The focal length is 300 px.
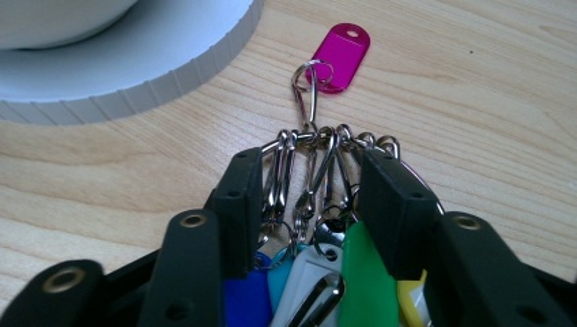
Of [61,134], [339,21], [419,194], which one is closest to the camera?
[419,194]

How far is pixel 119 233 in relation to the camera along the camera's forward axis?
0.105 meters

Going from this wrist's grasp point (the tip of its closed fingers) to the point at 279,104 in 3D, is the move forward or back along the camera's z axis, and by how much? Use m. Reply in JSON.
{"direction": "forward", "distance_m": 0.020}

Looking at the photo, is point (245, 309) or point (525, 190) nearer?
point (245, 309)

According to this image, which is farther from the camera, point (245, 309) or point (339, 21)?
point (339, 21)

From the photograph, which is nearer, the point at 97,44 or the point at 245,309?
the point at 245,309

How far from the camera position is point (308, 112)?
132mm

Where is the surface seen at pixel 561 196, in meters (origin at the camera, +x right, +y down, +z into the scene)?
(0.116, 0.014, 0.125)

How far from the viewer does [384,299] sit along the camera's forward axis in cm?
7.6

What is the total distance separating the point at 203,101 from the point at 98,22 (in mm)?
46

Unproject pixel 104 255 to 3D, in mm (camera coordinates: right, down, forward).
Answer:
(-64, 32, 101)

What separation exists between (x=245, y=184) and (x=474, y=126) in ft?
0.382

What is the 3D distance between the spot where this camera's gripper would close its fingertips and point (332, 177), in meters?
0.012

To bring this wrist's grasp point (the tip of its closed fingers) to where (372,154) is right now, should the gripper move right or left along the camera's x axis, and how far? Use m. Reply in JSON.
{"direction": "right", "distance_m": 0.017}

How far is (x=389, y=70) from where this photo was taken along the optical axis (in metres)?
0.146

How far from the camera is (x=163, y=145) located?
12.0 centimetres

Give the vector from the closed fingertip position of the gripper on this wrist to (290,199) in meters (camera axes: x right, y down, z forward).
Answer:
(-0.008, 0.008, 0.003)

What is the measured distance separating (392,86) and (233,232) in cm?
10.9

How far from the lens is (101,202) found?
0.109 m

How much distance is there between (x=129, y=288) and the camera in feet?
0.200

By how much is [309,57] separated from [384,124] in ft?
0.160

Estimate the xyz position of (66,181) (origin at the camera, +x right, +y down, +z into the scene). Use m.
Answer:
(-0.084, 0.007, 0.111)

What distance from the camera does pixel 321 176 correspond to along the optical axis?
11.9cm

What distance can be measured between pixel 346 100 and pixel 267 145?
0.143 ft

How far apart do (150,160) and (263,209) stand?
0.161 feet

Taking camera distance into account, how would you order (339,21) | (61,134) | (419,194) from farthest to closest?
(339,21), (61,134), (419,194)

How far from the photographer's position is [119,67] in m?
0.117
